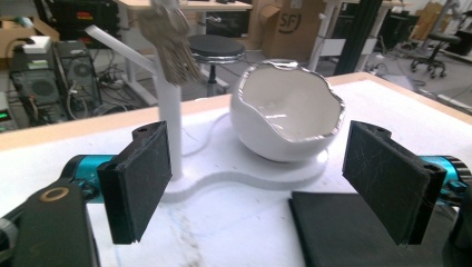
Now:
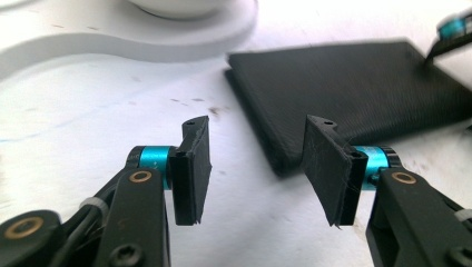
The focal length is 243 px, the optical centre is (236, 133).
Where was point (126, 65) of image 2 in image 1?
[251, 190]
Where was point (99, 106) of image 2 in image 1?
[241, 218]
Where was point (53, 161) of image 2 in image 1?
[223, 251]
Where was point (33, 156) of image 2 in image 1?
[213, 246]
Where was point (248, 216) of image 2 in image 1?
out of view
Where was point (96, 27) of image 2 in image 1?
[236, 167]
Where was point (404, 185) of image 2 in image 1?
on the gripper
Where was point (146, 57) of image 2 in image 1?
[262, 186]
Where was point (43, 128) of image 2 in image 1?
[215, 229]
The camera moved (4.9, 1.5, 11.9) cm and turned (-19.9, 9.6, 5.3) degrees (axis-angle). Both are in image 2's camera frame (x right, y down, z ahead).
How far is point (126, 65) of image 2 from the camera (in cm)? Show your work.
In image 1: (251, 190)
Lens distortion: small
With the camera's turn undone = (251, 190) rotated by (19.9, -9.6, -5.3) degrees = (211, 105)
Shift in x = 211 - 126 = 85 px
Pixels from centre = 211 - 236 = -25 px
Depth = (focal length * move right - pixels from centre * move ahead) / shift = (243 * 4.9 - (-25) * 11.9) / 85 = (1190.7 - (-297.5)) / 85 = 1488.2 / 85 = 17.5 cm
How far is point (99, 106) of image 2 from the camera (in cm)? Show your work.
In image 1: (241, 218)
Lens distortion: small
With the camera's turn undone = (241, 218) rotated by (19.9, -9.6, -5.3) degrees = (204, 132)
Shift in x = 204 - 99 = 105 px
Pixels from centre = 204 - 236 = -32 px
Depth = (focal length * move right - pixels from centre * move ahead) / shift = (243 * 4.9 - (-32) * 11.9) / 105 = (1190.7 - (-380.8)) / 105 = 1571.5 / 105 = 15.0 cm
